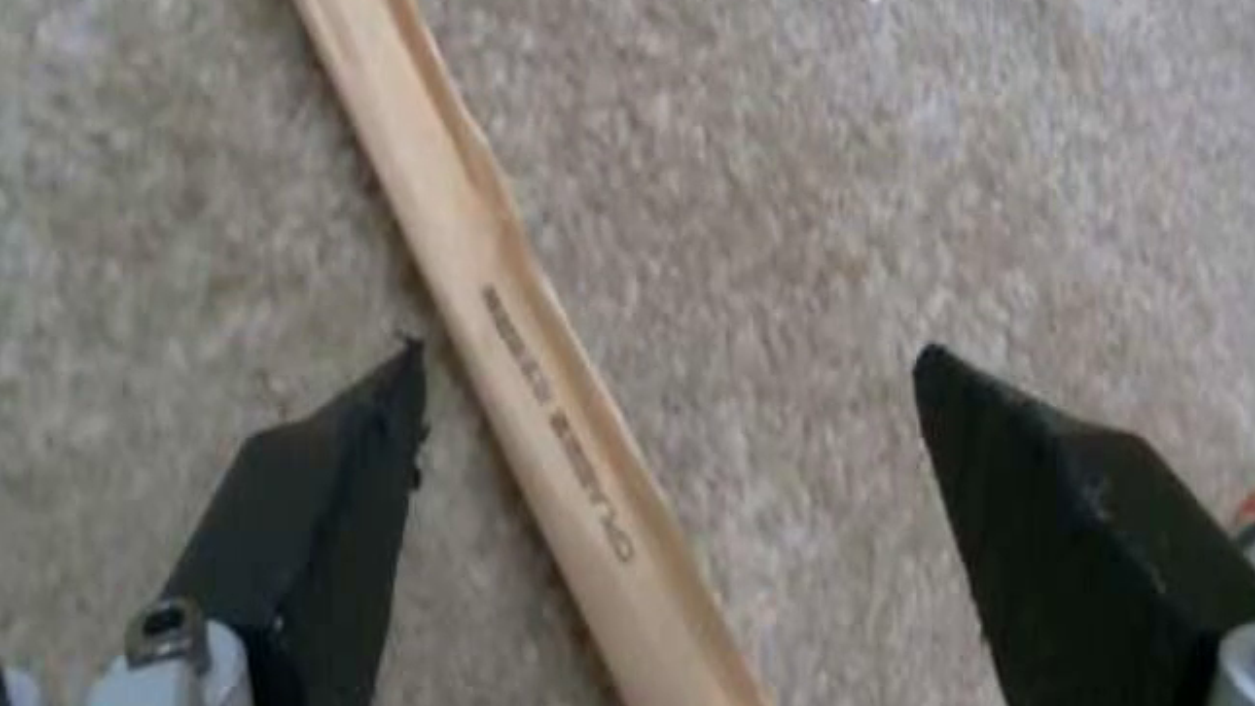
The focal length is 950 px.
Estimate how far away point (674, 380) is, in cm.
17.4
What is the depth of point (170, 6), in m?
0.147
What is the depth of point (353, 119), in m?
0.152
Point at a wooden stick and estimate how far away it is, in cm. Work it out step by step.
Location: (512, 323)
Endpoints: (480, 405), (587, 354)
Span in the image = √((587 − 480)² + (405 − 354)²) = 119 px
Physical span ≈ 1.8 cm
Depth = focal length × physical span ÷ span in the image = 950 × 1.8 ÷ 119 = 14.4 cm
